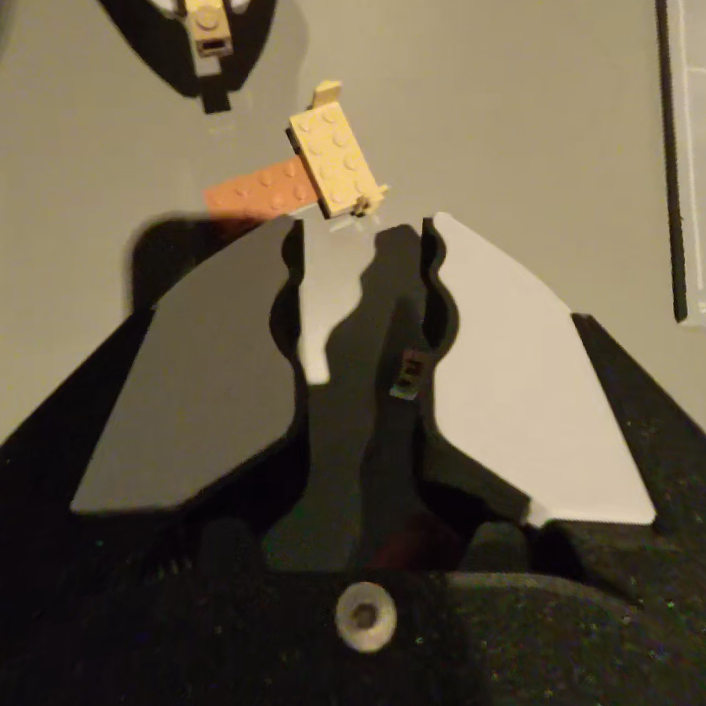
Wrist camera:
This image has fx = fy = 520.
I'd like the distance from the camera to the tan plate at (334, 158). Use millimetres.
The tan plate at (334, 158) sits about 151 millimetres away.

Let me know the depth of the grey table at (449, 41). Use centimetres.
It's roughly 16.6 centimetres from the lens.

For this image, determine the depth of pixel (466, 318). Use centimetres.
About 9.3 centimetres.

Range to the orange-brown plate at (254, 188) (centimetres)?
The depth is 15.7 centimetres.

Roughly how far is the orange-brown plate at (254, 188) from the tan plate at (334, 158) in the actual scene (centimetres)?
Roughly 2.7 centimetres.

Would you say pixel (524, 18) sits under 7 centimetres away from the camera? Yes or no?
No

